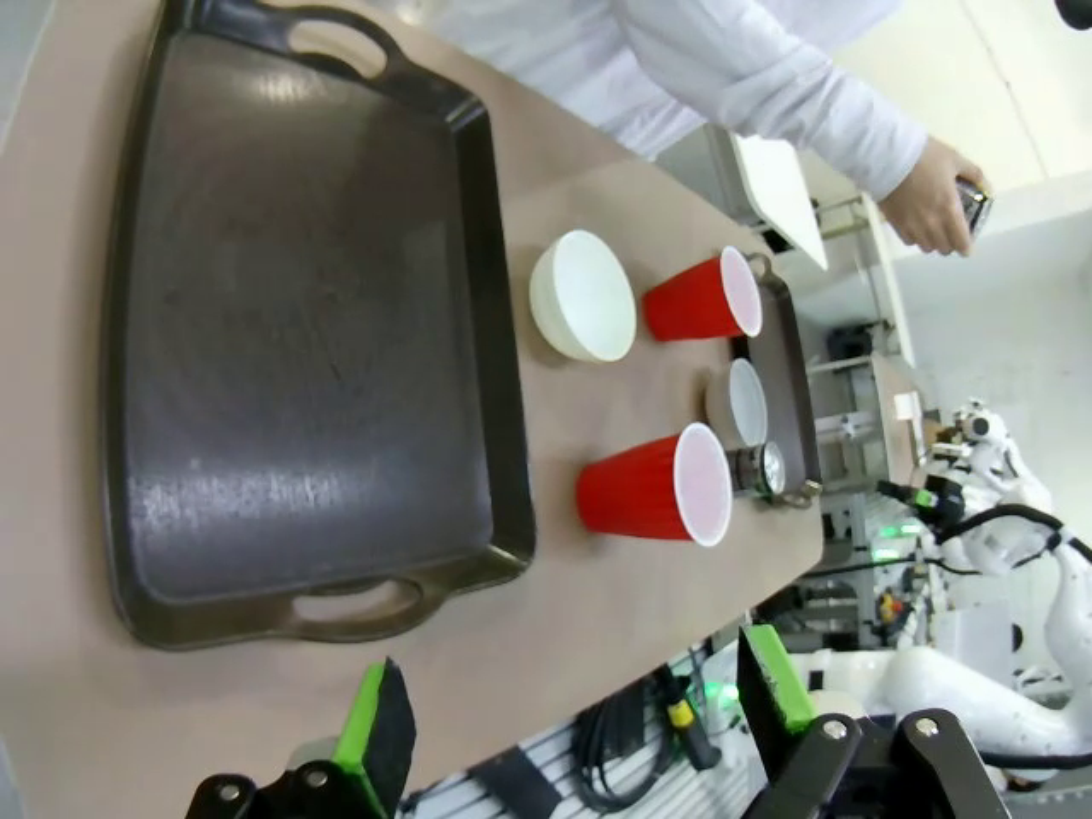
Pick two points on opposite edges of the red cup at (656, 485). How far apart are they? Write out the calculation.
True size ≈ 13.2 cm
Edges: (577, 485), (731, 485)
Size in the image = 731 - 577 = 154 px
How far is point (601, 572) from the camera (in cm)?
52.9
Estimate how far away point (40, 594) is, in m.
0.203
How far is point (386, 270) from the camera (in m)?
0.395
